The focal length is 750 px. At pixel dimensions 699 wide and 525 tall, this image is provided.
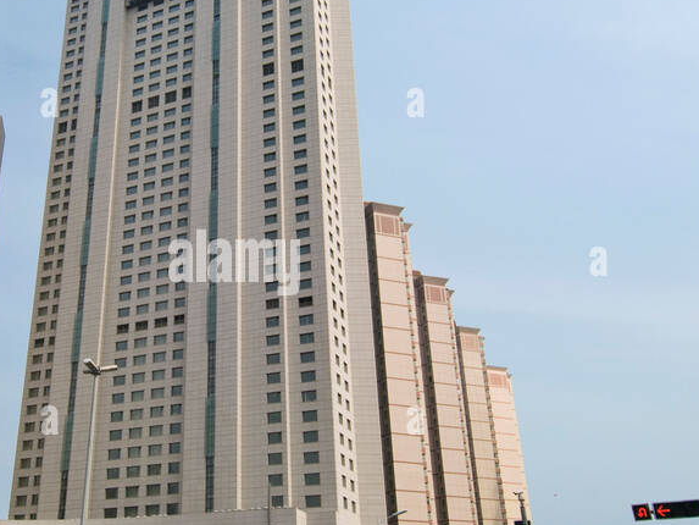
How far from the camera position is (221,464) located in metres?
75.6

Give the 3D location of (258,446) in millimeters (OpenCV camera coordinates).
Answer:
(-9933, 19510, 76526)

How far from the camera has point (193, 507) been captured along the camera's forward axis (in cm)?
7458

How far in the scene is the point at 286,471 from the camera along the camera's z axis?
74578mm

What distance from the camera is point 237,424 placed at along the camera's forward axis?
254 ft

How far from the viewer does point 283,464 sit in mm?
75026

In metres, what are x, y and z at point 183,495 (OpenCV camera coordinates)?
(-17.74, 24.75, 75.48)

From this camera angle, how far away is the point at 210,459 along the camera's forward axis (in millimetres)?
76585

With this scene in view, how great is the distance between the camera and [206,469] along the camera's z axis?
76.1 meters

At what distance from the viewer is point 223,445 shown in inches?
3019

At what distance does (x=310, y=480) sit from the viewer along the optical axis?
246 ft
